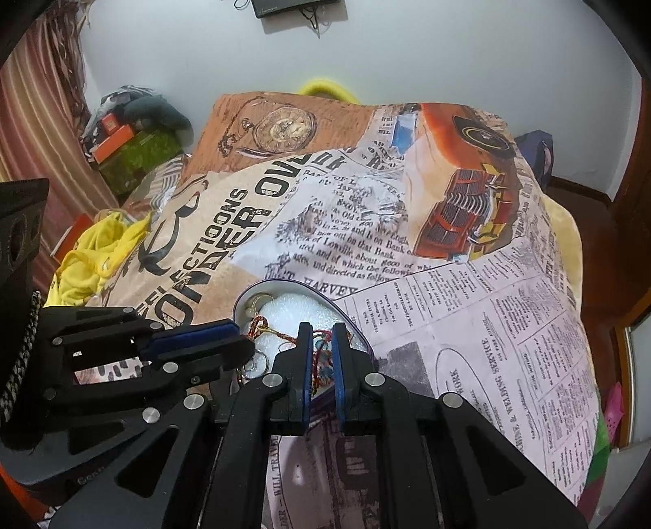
> Q: distance between the point at (424, 174) and the point at (195, 301)?
A: 2.48 m
B: 0.68 m
C: 1.29 m
D: 0.35 m
D
> The point at (245, 67) — depth?
A: 0.99 m
B: 8.48 m
C: 4.14 m
D: 2.02 m
A
> depth of the point at (304, 310)
A: 0.17 m
B: 0.34 m
C: 0.04 m
D: 0.08 m
A
> Pick the nearer of the point at (195, 301) and the point at (424, 174).
A: the point at (195, 301)
B: the point at (424, 174)
A
> Of the two, the point at (399, 434) and the point at (325, 346), which is closest to the camera?
A: the point at (325, 346)
B: the point at (399, 434)
B
